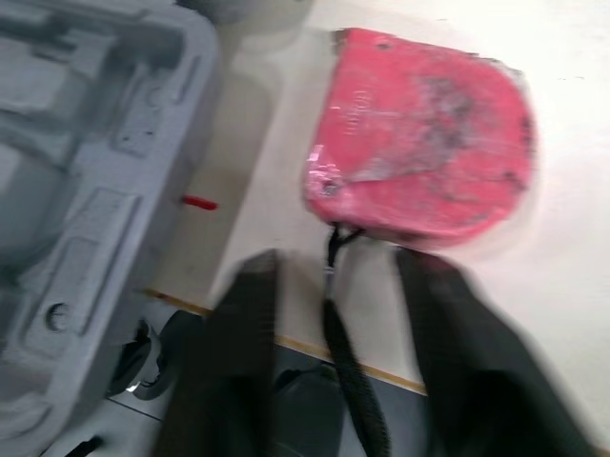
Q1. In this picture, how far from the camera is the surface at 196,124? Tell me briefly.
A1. 0.10 metres, roughly.

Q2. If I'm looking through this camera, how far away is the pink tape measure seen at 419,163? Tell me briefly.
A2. Around 0.09 metres.

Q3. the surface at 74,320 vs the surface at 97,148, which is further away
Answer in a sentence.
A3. The surface at 97,148 is the farther one.

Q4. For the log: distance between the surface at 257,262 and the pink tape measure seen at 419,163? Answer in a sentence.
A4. I get 0.05 metres.

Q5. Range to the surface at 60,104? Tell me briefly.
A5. Maybe 0.10 metres.

